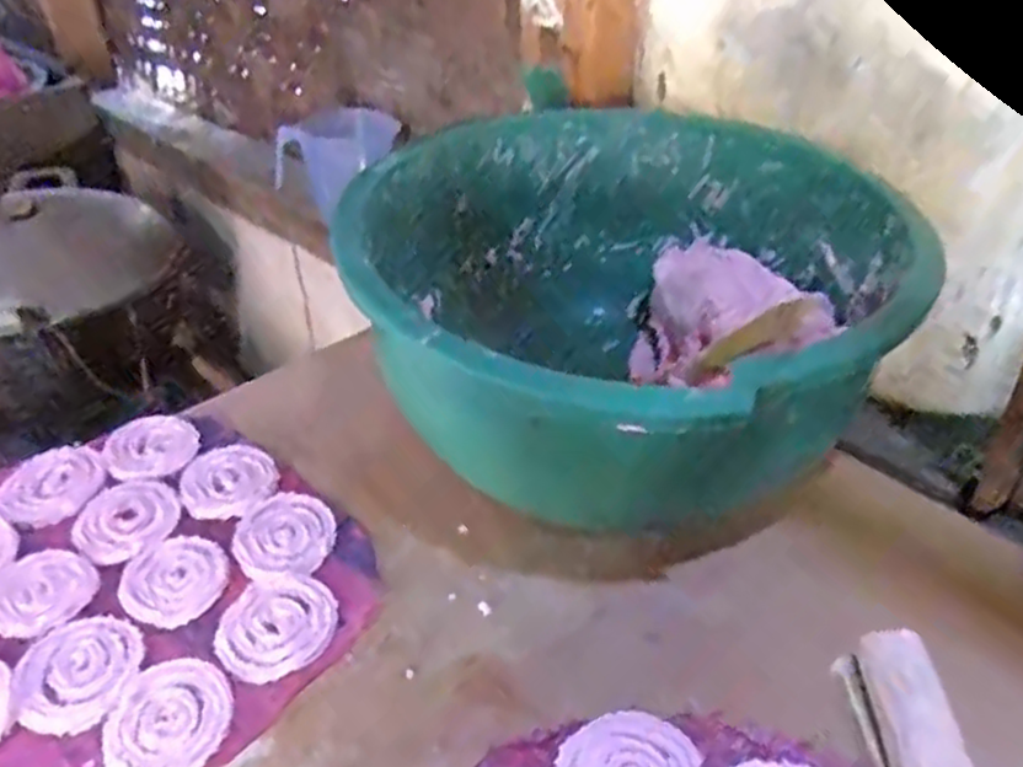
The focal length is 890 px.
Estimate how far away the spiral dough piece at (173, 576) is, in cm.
62.3
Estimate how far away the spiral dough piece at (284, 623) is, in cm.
59.2
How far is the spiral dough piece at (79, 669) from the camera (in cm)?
56.4
